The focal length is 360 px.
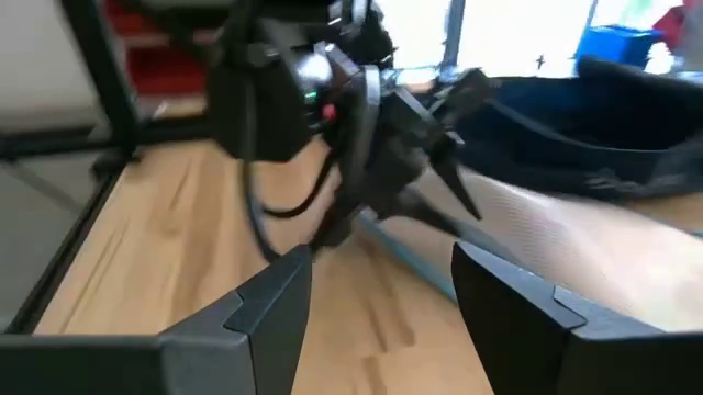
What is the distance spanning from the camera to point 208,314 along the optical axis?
0.06 m

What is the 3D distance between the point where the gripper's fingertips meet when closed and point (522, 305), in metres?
0.04

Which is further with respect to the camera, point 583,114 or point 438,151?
point 583,114

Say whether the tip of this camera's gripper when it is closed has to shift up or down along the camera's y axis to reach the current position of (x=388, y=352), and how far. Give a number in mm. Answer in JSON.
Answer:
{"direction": "down", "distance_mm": 89}

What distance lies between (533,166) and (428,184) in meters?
0.15

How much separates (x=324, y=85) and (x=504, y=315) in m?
0.19

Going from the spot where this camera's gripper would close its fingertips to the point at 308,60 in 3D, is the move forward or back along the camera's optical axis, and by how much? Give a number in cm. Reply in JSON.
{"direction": "forward", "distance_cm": 10.1}

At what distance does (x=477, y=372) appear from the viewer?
0.23m

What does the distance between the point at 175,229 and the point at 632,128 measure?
0.57 meters

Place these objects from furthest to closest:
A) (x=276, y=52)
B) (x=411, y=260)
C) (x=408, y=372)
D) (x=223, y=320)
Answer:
1. (x=411, y=260)
2. (x=408, y=372)
3. (x=276, y=52)
4. (x=223, y=320)

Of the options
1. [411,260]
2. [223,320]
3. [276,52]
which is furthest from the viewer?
[411,260]

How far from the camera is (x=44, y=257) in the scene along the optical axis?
33.1 centimetres

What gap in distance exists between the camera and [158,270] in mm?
316

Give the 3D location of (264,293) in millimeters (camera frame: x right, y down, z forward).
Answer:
(-17, 19, 71)

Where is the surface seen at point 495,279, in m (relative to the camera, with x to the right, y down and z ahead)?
(0.033, 0.018, 0.080)

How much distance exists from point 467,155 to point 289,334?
0.37 metres

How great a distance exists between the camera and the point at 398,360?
0.24 m

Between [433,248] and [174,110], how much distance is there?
0.51 metres

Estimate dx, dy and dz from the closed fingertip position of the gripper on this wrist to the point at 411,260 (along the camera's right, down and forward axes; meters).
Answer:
(0.044, 0.037, 0.214)

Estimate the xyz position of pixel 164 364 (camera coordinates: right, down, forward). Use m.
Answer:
(-0.018, 0.016, 0.034)

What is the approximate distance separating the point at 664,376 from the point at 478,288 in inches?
1.81

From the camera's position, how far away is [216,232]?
358 millimetres

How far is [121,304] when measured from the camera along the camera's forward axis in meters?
0.28

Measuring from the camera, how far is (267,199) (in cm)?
40.6

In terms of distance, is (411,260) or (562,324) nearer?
(562,324)

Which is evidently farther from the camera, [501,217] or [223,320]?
[501,217]

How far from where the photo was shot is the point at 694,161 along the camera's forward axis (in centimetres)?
35.1
